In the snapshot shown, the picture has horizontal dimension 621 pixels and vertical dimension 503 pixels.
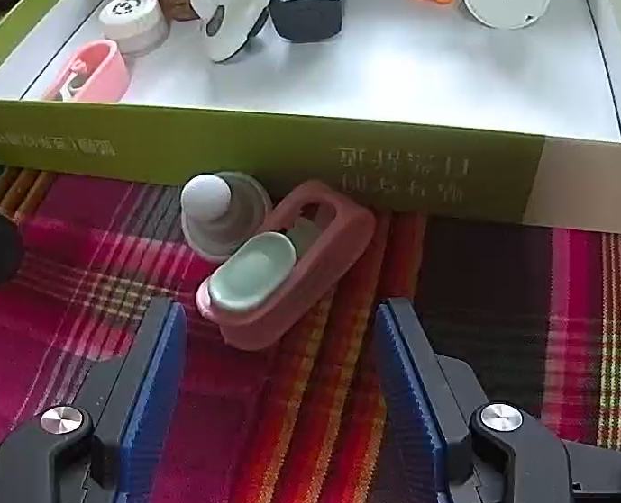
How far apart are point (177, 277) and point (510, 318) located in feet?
0.301

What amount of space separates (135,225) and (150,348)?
78 millimetres

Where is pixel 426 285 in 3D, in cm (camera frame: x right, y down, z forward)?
(3.1, 0.9, 14.4)

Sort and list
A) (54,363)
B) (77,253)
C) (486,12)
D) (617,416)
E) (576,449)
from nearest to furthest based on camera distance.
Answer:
(576,449) < (617,416) < (54,363) < (77,253) < (486,12)

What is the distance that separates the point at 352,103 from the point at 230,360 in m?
0.095

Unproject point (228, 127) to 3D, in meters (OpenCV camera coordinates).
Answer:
(-0.021, -0.032, 0.140)

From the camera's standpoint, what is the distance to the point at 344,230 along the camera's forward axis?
0.438 ft

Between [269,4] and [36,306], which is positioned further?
[269,4]

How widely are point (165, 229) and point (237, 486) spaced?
81mm

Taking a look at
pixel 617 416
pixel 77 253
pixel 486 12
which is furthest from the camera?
pixel 486 12

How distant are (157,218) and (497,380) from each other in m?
0.110

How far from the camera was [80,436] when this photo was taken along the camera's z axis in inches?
2.98

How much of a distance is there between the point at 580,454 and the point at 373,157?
3.42 inches

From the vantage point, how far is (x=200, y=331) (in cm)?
14.5

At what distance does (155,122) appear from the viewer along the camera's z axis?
5.68 inches

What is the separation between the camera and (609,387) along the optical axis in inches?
4.74

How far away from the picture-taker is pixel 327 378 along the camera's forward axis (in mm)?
133

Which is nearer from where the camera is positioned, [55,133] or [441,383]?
[441,383]

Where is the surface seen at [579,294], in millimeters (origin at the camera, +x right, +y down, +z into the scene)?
(71, 13, 135)

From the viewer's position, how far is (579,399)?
0.395ft

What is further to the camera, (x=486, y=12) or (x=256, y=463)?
(x=486, y=12)

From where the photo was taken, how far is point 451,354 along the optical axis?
0.435ft

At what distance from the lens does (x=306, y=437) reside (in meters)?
0.126
